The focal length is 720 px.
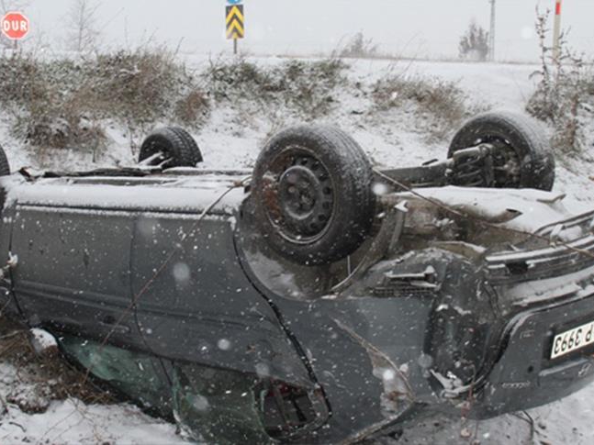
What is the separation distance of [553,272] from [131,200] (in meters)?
2.05

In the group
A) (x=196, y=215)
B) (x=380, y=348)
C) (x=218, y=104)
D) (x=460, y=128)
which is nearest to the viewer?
(x=380, y=348)

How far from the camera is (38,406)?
386 cm

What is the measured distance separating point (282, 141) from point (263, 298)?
0.69 m

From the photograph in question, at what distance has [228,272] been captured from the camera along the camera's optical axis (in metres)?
3.21

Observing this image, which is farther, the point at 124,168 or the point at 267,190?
the point at 124,168

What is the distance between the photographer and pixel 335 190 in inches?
115

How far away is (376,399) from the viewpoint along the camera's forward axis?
2890 millimetres

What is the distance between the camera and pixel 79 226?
386 cm

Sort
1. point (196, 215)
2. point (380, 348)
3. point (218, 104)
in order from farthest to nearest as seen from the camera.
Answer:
point (218, 104) → point (196, 215) → point (380, 348)

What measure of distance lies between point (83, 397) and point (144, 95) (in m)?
5.97

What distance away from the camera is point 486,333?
2.61 metres

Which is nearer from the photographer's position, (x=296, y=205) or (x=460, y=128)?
(x=296, y=205)

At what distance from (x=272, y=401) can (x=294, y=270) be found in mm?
632

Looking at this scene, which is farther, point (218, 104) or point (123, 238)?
point (218, 104)

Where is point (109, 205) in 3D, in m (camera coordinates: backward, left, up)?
(-3.75, 0.97, 0.09)

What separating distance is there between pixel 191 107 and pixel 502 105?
4832 millimetres

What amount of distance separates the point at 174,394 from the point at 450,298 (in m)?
1.62

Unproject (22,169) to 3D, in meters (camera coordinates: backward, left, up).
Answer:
(-4.53, 1.72, 0.33)

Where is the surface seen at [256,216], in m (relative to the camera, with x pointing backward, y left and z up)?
(-3.17, 0.18, 0.03)

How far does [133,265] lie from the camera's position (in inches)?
141

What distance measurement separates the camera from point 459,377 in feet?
8.67

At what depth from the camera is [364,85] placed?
11.0m
